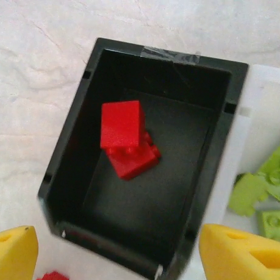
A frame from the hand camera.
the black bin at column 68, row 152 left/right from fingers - left by 4.0 cm
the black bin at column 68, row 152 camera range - 19.8 cm
